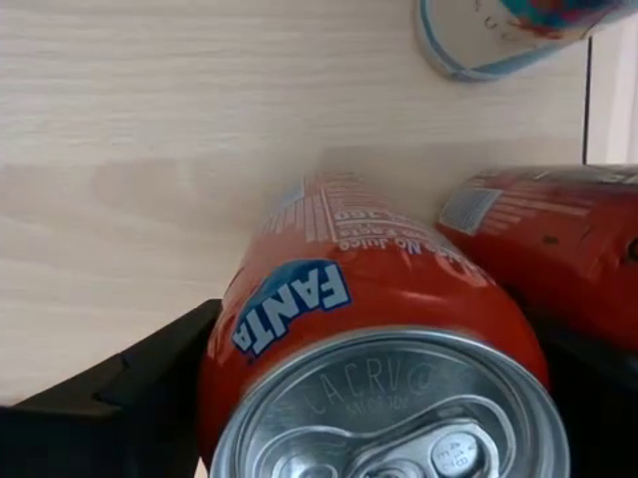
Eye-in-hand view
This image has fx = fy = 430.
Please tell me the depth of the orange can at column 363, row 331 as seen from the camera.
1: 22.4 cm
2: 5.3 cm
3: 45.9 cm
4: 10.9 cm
2
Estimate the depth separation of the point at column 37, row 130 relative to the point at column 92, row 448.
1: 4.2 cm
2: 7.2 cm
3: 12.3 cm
3
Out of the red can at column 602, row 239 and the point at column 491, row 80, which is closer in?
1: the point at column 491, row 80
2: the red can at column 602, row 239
2
